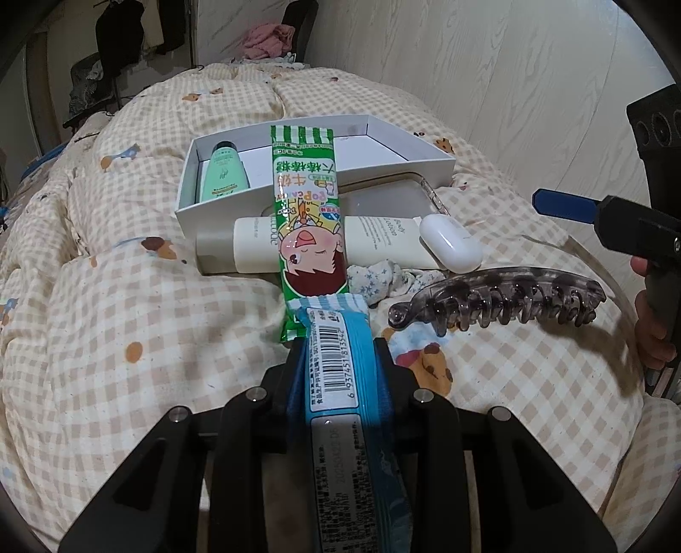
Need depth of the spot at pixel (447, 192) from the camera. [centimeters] 22.4
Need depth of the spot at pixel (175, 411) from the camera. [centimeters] 6.5
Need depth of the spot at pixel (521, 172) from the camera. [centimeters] 51.0
